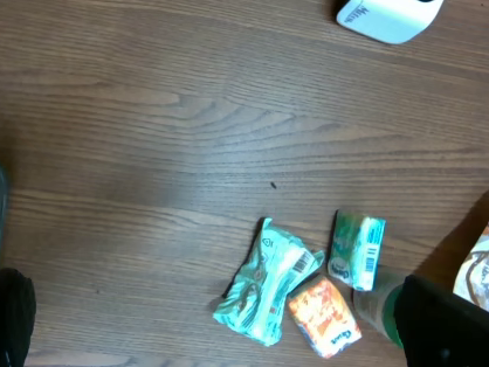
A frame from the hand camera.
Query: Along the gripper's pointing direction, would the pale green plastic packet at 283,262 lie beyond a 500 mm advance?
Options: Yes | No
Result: No
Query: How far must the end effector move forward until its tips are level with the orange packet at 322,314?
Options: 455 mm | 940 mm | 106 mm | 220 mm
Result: 220 mm
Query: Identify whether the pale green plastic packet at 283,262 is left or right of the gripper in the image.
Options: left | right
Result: right
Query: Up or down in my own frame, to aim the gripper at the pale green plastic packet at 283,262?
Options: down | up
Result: down
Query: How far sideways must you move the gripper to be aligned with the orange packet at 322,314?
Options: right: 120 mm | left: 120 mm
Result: right: 120 mm
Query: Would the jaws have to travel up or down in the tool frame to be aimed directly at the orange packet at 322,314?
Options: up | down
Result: down
